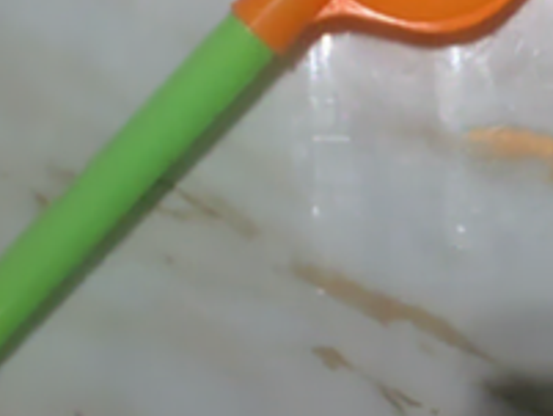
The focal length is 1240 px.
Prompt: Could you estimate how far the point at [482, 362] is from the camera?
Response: about 423 mm

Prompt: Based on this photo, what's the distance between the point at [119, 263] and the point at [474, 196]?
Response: about 123 mm

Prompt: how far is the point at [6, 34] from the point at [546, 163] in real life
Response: about 186 mm

